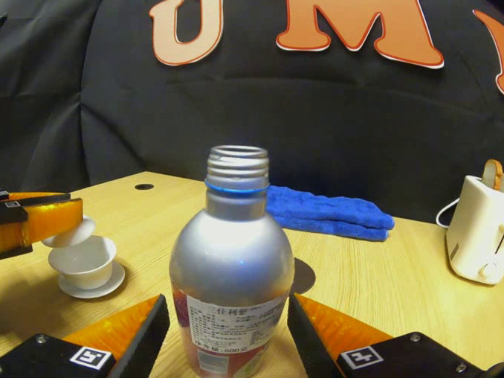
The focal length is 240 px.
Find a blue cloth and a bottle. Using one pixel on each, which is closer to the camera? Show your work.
Blue cloth: pixel (349, 217), depth: about 37.6 cm
Bottle: pixel (233, 262), depth: about 8.8 cm
Comparison: 8.8 < 37.6
Answer: bottle
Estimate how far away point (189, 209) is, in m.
0.468
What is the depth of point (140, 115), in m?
0.641
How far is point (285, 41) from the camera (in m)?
0.361
